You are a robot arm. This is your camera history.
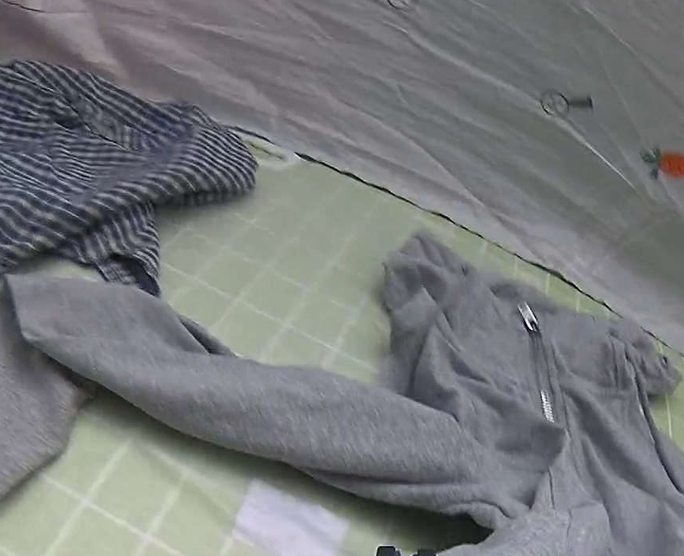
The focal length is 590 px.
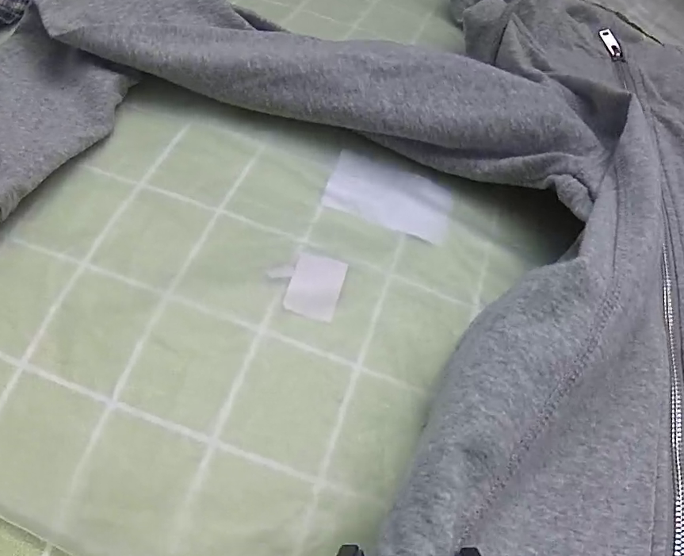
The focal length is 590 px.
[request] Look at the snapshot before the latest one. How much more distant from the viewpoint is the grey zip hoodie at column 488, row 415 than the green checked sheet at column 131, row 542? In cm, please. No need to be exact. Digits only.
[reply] 12
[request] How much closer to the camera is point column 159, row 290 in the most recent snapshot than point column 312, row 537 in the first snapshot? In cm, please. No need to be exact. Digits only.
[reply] 8
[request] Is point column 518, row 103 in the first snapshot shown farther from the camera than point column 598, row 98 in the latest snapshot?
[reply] Yes.
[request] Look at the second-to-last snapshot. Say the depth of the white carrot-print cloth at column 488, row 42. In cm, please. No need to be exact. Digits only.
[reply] 55
